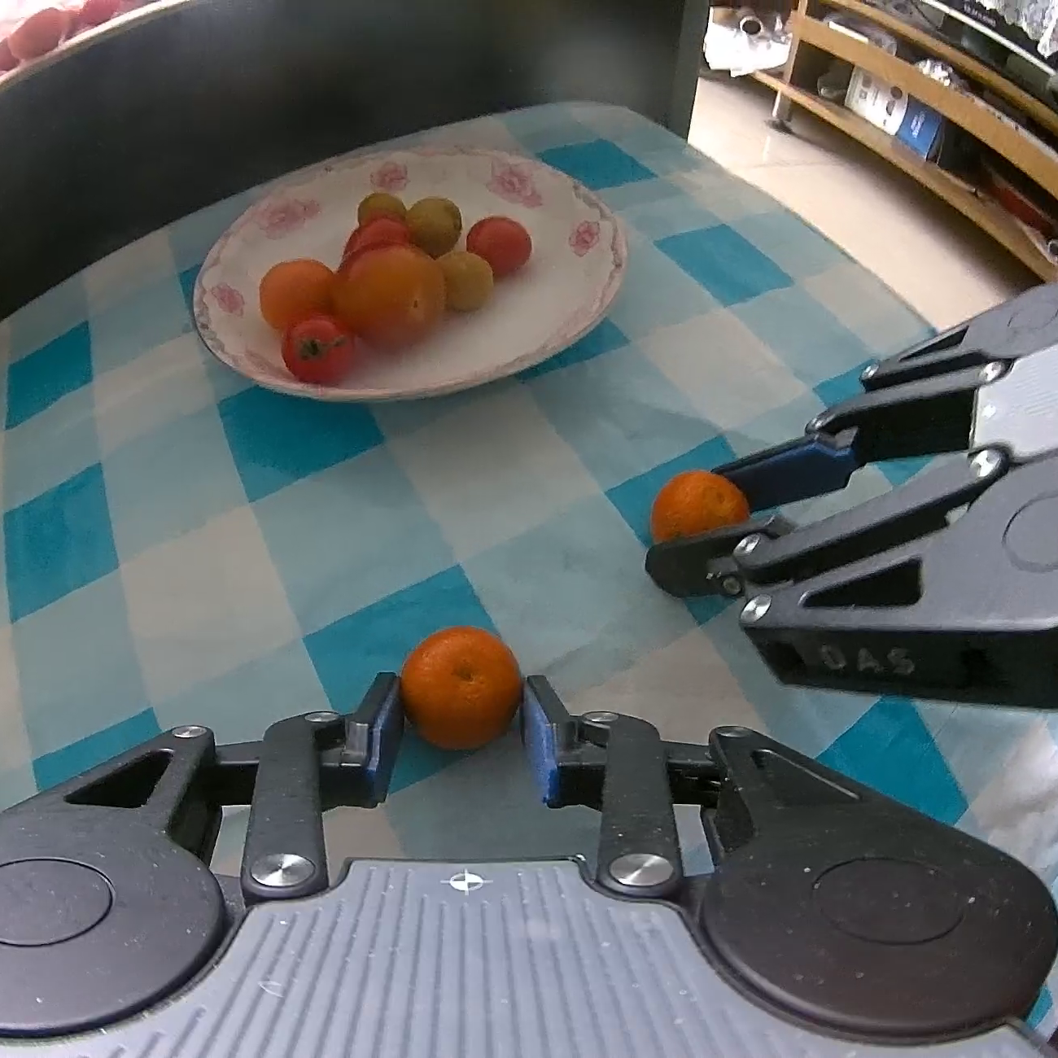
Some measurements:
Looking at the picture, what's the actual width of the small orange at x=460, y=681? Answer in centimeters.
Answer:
3.0 centimeters
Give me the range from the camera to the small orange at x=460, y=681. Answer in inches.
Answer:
5.7 inches
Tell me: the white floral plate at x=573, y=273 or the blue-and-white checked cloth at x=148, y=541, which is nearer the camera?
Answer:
the blue-and-white checked cloth
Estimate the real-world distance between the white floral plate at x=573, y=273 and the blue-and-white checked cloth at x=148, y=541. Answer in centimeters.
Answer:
20.5 centimeters
